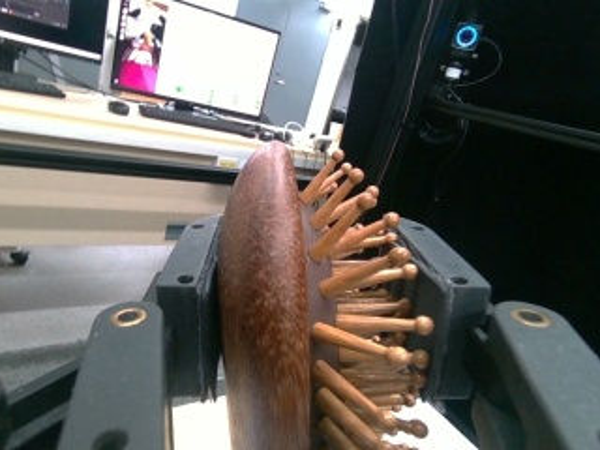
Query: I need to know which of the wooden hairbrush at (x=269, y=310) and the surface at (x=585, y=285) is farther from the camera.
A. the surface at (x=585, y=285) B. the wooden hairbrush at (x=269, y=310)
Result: A
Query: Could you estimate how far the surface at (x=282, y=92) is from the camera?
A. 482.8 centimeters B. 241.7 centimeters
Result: A
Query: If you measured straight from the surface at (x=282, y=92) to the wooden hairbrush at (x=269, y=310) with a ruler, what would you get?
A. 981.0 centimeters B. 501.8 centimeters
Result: B
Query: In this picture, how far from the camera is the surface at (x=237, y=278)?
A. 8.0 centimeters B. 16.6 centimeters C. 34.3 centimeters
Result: A
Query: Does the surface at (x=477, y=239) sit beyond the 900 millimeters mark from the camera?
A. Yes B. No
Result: A
